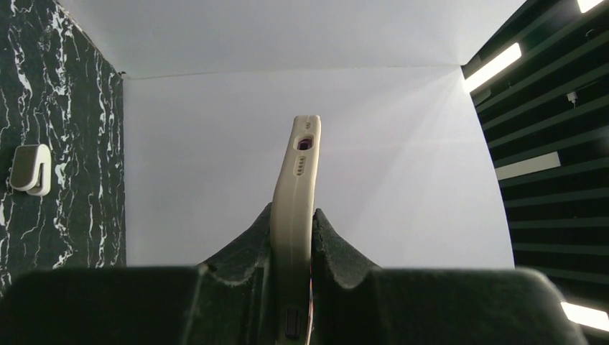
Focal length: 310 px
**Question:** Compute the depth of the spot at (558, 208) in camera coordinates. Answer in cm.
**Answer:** roughly 188.5 cm

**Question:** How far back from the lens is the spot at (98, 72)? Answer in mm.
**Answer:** roughly 640 mm

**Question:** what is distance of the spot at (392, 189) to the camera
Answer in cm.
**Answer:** roughly 81.1 cm

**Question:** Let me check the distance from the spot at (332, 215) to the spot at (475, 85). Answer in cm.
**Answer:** roughly 214.5 cm

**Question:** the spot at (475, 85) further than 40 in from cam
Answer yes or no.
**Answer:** yes

